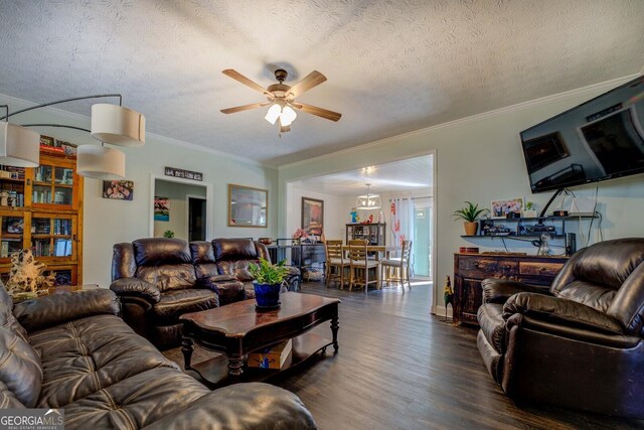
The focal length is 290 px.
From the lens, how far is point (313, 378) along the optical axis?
211 centimetres

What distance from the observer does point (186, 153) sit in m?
4.86

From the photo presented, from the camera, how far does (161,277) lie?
3230mm

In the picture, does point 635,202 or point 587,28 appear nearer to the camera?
point 587,28

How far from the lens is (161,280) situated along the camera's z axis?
3.21 metres

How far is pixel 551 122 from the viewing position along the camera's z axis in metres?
2.82

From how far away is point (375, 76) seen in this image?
2719 millimetres

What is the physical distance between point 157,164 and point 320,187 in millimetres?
4229

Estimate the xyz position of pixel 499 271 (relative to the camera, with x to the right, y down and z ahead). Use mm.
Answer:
(1891, 600, 3053)

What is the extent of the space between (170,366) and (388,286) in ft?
17.4

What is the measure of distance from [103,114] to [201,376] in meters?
1.86

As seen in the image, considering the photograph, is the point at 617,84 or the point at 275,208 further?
the point at 275,208

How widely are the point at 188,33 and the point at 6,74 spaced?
2.12m

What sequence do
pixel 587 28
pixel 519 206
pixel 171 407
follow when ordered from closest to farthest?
pixel 171 407 < pixel 587 28 < pixel 519 206

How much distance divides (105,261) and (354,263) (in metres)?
4.09

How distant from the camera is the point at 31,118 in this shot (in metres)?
3.42

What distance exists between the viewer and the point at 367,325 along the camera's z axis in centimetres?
337

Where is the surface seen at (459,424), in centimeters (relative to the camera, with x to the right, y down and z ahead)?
(77, 117, 160)

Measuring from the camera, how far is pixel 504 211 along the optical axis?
339 cm

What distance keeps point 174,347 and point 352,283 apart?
3.59 m

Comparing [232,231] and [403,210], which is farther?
[403,210]

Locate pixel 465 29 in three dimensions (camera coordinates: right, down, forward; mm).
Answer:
(1054, -1361, 2107)

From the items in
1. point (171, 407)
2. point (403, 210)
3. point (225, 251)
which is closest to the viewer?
point (171, 407)
